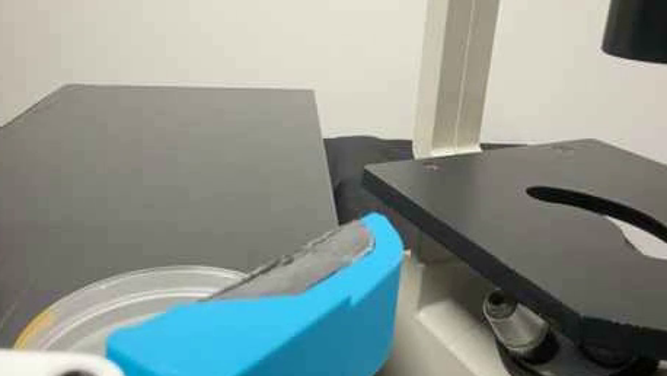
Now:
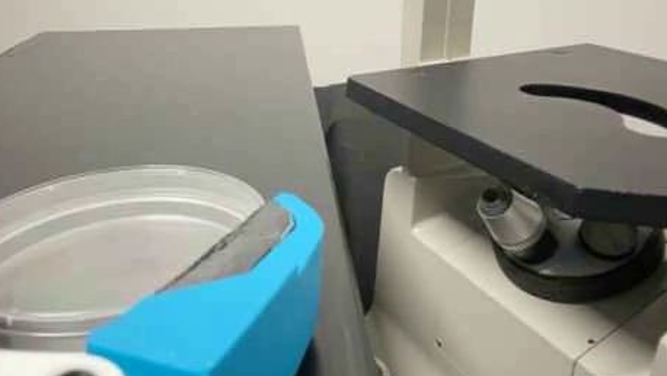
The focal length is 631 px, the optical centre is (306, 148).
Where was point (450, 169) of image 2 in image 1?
[456, 257]
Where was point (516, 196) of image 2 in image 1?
[521, 306]
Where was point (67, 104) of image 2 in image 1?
[93, 172]
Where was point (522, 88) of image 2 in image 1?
[527, 190]
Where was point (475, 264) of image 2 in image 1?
[478, 356]
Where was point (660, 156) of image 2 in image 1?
[658, 281]
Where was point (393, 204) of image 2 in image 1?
[400, 287]
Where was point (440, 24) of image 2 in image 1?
[451, 114]
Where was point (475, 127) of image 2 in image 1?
[484, 236]
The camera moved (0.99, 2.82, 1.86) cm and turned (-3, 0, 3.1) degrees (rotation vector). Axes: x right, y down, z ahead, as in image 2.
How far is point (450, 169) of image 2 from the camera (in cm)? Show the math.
In image 1: (456, 257)
Lens distortion: small
Corrected for the turn = (456, 257) rotated by (3, 0, -3.1) degrees = (460, 215)
Disparity in y = 215 - 169 = 46 px
Pixels from centre = 215 - 148 = 67 px
Depth = (focal length · move down - pixels from centre · move ahead) / disparity = (631 · 2.82 - 67 · 1.86) / 46 = (1779.42 - 124.62) / 46 = 1654.8 / 46 = 36.0 cm
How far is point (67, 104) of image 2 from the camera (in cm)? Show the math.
In image 1: (93, 172)
Lens distortion: small
Corrected for the turn = (93, 172) rotated by (3, 0, -3.1) degrees = (94, 150)
Disparity in y = 150 - 104 = 46 px
Pixels from centre = 150 - 148 = 2 px
Depth = (focal length · move down - pixels from centre · move ahead) / disparity = (631 · 2.82 - 2 · 1.86) / 46 = (1779.42 - 3.72) / 46 = 1775.7 / 46 = 38.6 cm
